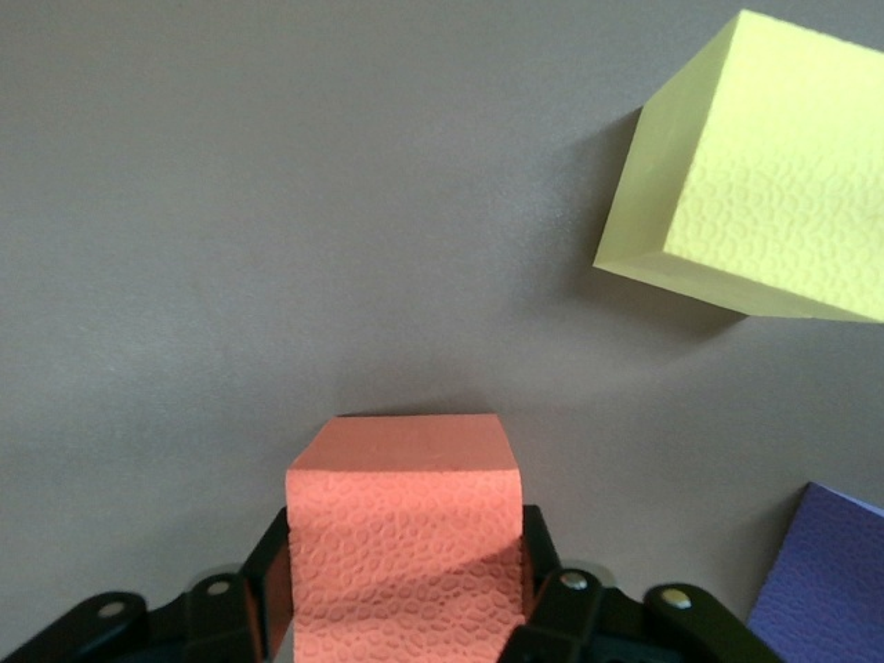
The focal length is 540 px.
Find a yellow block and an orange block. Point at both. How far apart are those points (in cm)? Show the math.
Yellow block: pixel (747, 210), depth ≈ 12.9 cm
Orange block: pixel (406, 503), depth ≈ 13.4 cm
Difference across the image ≈ 11.0 cm
Depth difference = 13.4 - 12.9 = 0.5 cm
Total distance = sqrt(difference across the image^2 + depth difference^2) = sqrt(11.0^2 + 0.5^2) = 11.0 cm
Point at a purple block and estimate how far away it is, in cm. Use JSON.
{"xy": [818, 611], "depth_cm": 17.3}
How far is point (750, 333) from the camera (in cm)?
19.2
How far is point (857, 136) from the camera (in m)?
0.127
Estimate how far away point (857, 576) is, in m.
0.164
